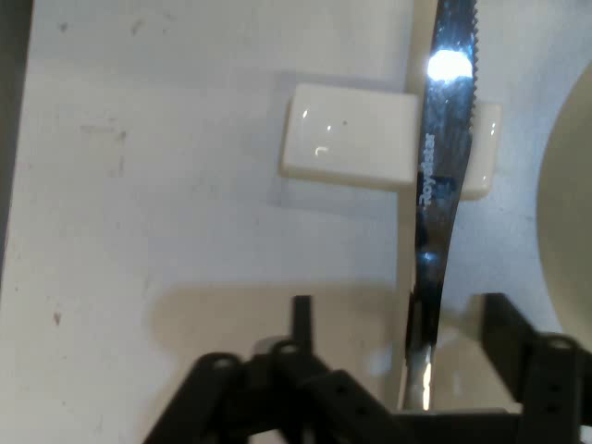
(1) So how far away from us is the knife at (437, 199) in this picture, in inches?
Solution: about 7.6 in
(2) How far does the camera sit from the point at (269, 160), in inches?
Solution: about 8.5 in
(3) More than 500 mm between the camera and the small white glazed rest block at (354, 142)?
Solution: no
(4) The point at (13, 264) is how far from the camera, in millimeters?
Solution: about 229 mm
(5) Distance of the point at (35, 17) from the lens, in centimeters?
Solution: about 23.1 cm
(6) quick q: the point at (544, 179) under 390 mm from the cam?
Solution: yes
